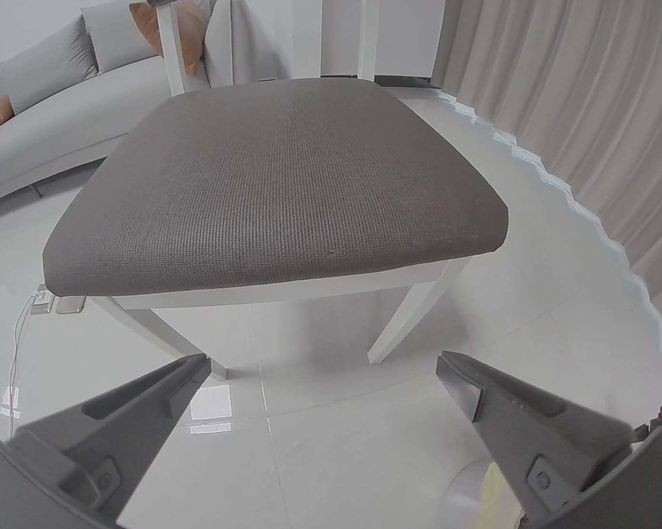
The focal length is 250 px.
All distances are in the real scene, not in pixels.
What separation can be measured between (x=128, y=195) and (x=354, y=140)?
0.200 metres

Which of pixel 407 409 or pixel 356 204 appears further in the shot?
pixel 407 409

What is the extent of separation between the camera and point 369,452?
0.422 meters

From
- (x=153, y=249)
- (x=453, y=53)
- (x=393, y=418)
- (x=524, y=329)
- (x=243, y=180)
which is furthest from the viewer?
(x=453, y=53)

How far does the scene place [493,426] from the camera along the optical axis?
0.197ft

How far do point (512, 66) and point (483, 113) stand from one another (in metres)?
0.359

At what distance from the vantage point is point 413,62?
145.5cm

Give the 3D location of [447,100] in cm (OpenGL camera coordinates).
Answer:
(91.1, 121.9, -154.6)

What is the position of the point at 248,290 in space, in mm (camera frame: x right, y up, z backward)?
(-63, -20, -186)

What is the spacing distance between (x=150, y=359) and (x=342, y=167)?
1.972 ft

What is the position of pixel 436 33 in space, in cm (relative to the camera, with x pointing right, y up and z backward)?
(81.4, 166.2, -128.1)

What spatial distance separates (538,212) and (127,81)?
1.714 metres

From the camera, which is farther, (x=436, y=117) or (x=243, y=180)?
(x=436, y=117)

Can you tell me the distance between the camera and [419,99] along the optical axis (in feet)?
4.911

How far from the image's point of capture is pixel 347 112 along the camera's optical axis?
246 millimetres

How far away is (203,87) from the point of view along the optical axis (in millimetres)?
665

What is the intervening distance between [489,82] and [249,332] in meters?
1.779

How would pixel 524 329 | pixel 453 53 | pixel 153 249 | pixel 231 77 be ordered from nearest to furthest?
pixel 153 249 → pixel 524 329 → pixel 231 77 → pixel 453 53

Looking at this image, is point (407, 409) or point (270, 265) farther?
point (407, 409)

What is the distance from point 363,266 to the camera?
14.7 cm

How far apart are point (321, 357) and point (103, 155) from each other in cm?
116.4

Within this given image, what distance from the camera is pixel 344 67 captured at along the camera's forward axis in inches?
55.67

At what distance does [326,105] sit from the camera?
0.256 metres
